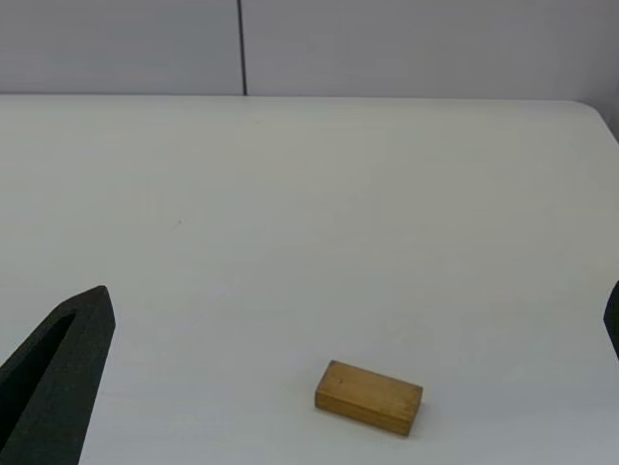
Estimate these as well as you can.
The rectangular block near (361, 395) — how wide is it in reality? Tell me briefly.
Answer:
Around 2.8 cm across.
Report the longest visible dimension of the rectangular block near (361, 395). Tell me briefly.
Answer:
close to 5.6 cm
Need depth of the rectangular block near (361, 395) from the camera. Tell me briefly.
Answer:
It's roughly 35.6 cm from the lens.
